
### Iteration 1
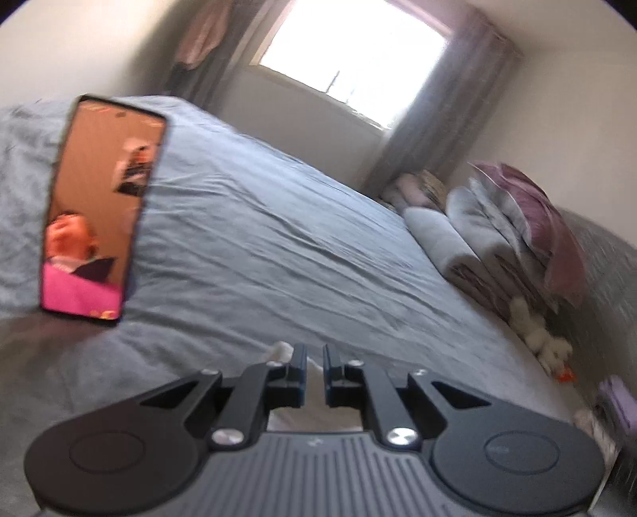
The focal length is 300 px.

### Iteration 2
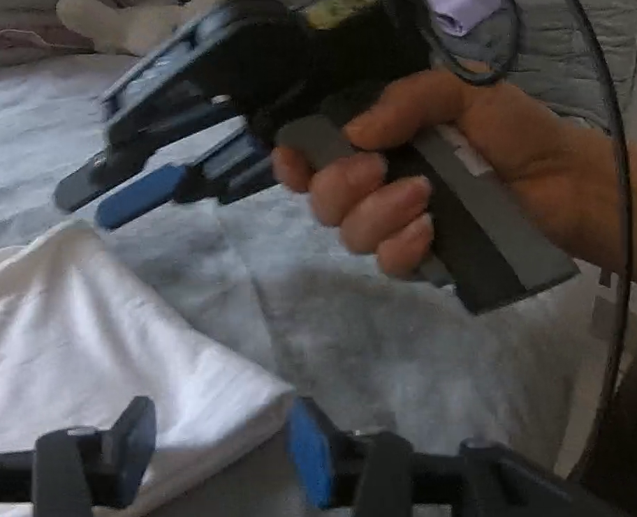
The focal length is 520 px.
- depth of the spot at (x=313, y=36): 0.191 meters
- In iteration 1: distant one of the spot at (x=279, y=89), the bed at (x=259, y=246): The spot at (x=279, y=89)
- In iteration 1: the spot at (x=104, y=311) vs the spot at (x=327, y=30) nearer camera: The spot at (x=104, y=311)
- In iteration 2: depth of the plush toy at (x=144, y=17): 0.761 meters
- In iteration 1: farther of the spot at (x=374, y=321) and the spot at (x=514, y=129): The spot at (x=514, y=129)
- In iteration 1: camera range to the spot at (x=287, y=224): 0.567 meters
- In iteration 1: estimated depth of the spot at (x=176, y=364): 0.197 meters
